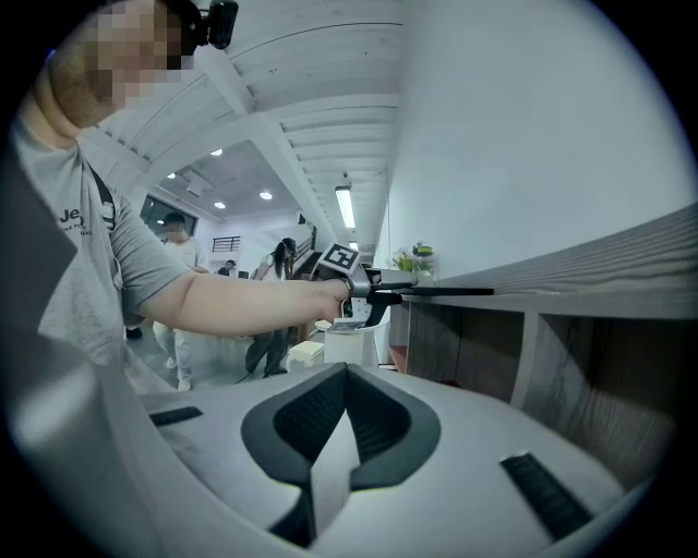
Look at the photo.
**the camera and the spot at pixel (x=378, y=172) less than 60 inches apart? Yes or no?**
no

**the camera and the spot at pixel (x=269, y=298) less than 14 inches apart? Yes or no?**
yes

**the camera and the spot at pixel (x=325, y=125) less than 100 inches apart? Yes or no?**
yes

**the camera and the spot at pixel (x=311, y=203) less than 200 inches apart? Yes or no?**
yes

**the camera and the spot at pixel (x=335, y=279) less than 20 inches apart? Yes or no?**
yes

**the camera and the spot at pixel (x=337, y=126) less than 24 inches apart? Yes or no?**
no

